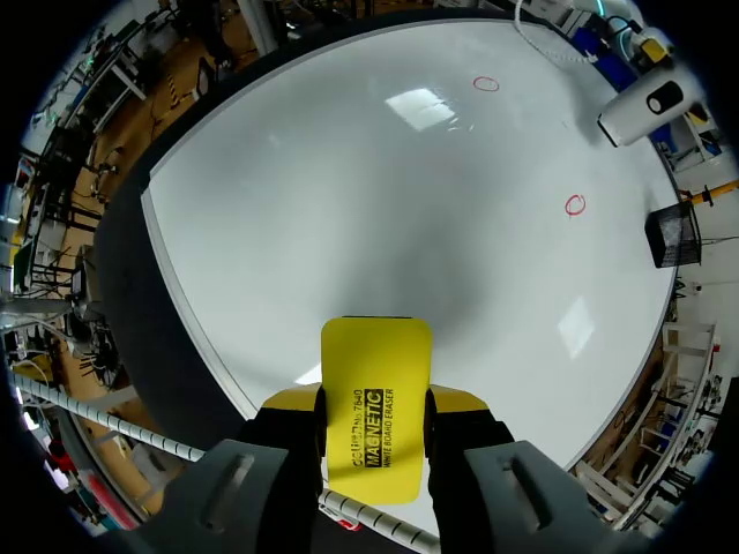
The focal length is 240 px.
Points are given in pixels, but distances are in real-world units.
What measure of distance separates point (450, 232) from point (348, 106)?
0.144 m

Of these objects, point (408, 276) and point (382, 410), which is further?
point (408, 276)

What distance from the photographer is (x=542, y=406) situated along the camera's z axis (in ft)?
0.534

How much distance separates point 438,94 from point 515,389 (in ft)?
0.909

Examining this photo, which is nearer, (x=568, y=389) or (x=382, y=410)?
(x=382, y=410)

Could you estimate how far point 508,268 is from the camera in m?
0.169

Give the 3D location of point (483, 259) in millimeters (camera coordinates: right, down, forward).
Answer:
(81, -17, 169)

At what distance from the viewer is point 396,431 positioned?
8.7 centimetres

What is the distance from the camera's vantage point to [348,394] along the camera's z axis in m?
0.091

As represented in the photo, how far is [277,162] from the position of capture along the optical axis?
171 mm

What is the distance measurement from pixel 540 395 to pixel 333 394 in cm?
18.9

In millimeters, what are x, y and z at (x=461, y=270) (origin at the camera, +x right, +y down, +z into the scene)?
(62, -8, 168)

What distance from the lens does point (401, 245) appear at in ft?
0.552

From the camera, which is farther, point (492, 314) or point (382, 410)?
point (492, 314)

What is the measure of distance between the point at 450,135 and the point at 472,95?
0.073m

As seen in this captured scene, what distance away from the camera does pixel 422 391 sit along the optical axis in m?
0.091

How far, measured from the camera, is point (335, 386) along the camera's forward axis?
0.092 m
